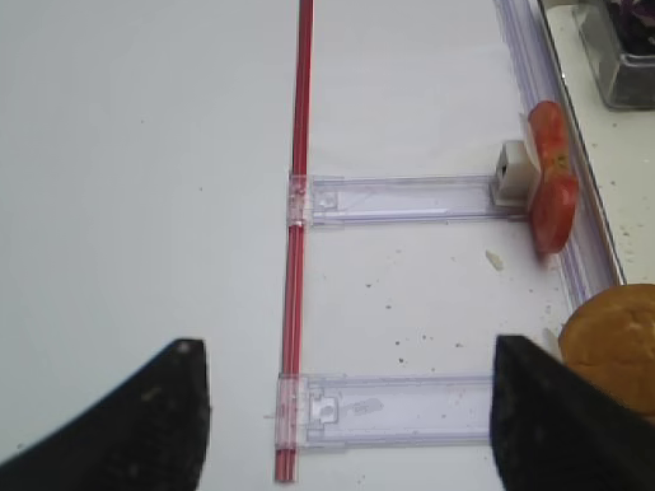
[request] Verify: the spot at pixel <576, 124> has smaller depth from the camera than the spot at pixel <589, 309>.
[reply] no
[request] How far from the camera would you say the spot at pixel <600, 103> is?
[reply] 44.2 centimeters
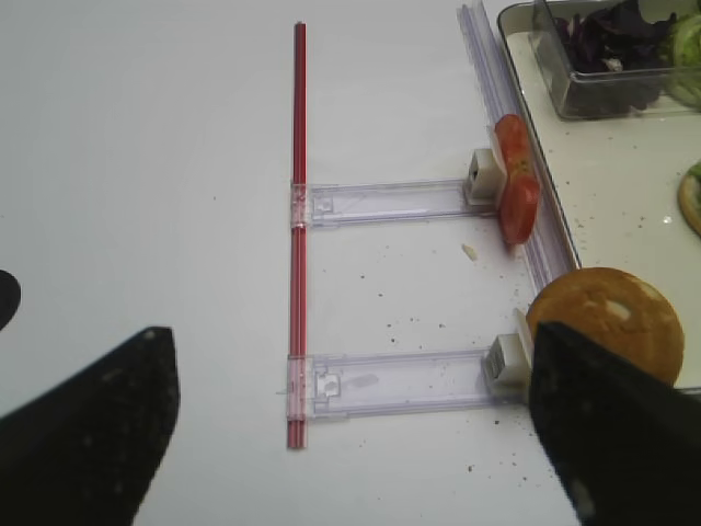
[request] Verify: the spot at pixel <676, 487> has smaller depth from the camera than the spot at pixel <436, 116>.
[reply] yes
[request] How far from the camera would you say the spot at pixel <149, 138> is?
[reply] 45.5 centimeters
